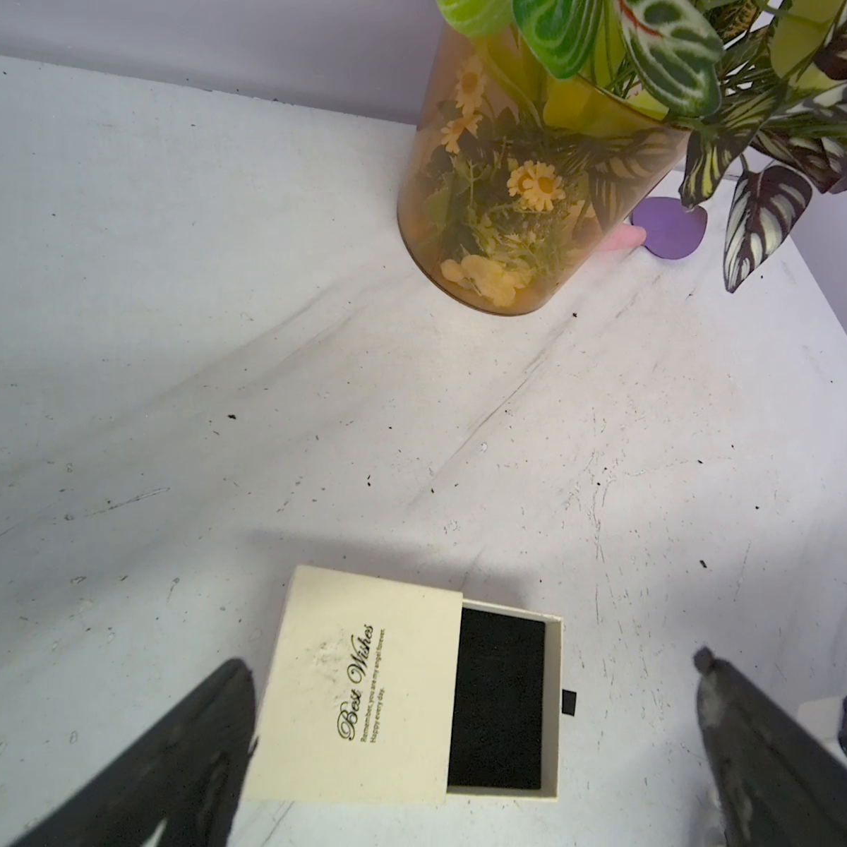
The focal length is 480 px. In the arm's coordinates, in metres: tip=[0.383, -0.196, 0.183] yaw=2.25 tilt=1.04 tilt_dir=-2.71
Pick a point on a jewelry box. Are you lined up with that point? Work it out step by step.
Jewelry box: pixel (359, 675)
Spot straight below the gripper: (361, 698)
Error right in the image ≈ -0.002 m
Error up in the image ≈ 0.008 m
Image right, in the arm's axes = (cos(yaw), sin(yaw)) = (cos(2.25), sin(2.25)) = (-0.628, 0.778)
Image up, in the arm's axes = (-sin(yaw), cos(yaw)) = (-0.778, -0.628)
Move = error right × image right + error up × image up = -0.002 × (-0.628, 0.778) + 0.008 × (-0.778, -0.628) = (-0.005, -0.007) m
New position = tip + move = (0.383, -0.196) + (-0.005, -0.007) = (0.378, -0.203) m
Length of the move = √((-0.005)² + (-0.007)²) = 0.009 m
Lined up (within 0.02 m)? 0.009 < 0.02, so yes
